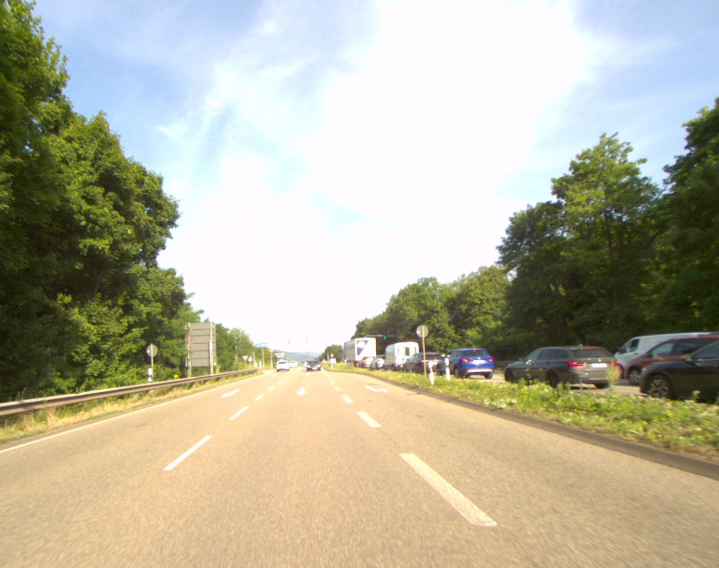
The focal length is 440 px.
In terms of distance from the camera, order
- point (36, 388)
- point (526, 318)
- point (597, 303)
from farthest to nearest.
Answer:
point (526, 318)
point (597, 303)
point (36, 388)

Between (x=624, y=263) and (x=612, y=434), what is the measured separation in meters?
28.9

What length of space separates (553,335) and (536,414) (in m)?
36.8

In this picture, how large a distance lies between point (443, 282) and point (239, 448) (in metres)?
77.0

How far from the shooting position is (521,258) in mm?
40070

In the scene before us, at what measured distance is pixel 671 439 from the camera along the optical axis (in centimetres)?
724

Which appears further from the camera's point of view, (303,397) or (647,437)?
(303,397)

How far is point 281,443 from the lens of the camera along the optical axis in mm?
8392

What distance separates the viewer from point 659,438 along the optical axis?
24.2ft

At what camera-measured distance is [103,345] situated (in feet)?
59.1

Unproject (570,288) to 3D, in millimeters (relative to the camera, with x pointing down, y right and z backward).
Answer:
(715, 16892, -39284)

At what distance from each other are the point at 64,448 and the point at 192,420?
4114mm

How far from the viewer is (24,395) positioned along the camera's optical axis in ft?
43.5

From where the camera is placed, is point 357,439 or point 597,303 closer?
point 357,439

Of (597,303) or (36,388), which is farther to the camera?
(597,303)

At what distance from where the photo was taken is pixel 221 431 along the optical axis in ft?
32.5

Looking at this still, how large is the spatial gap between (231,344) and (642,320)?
1444 inches

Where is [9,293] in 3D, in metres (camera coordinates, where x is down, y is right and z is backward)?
(0.25, -11.87, -13.75)

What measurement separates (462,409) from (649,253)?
27335mm

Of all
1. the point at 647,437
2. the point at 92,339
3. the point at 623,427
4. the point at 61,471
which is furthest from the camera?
the point at 92,339

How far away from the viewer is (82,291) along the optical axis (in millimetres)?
21079

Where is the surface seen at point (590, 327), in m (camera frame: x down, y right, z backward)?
(3.80, 17.96, -37.67)

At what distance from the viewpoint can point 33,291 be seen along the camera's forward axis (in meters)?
14.3
